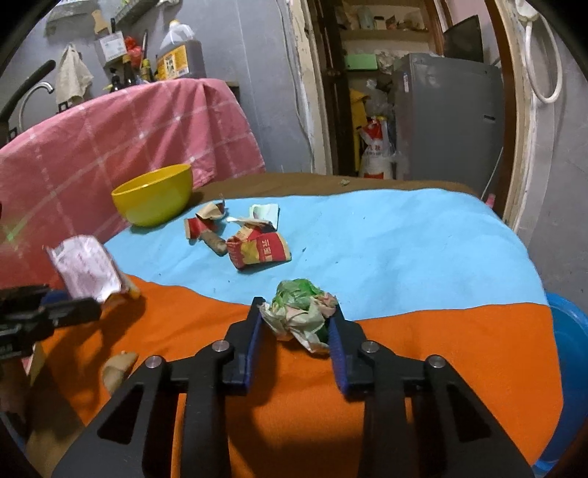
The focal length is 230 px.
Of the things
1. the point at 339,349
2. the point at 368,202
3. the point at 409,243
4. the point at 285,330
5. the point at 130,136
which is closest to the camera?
the point at 339,349

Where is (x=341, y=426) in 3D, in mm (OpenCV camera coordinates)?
(20, 72, 67)

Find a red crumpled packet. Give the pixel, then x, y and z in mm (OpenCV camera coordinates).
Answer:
(259,250), at (-25, 4, 176)

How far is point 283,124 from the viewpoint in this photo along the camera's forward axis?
62.7cm

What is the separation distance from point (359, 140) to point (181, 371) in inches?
63.52

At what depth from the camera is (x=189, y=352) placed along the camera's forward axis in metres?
0.110

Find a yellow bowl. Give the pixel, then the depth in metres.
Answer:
[155, 193], 0.252 metres

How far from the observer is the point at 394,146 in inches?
52.20

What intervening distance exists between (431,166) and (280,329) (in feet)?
3.513

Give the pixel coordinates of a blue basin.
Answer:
(569, 367)

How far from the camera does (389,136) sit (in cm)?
131.4

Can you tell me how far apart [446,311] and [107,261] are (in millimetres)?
213

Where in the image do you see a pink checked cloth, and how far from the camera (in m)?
[110,147], 0.267 m

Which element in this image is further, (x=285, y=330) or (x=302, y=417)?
(x=285, y=330)

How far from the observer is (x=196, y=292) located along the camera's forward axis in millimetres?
162

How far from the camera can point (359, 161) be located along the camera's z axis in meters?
1.475

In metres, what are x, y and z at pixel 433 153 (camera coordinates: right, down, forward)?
(0.637, -0.414, 0.809)

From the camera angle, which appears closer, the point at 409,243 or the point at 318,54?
the point at 409,243

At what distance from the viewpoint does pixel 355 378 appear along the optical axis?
0.066 metres

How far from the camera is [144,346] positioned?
0.112 meters

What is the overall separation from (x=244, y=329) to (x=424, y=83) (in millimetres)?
1059
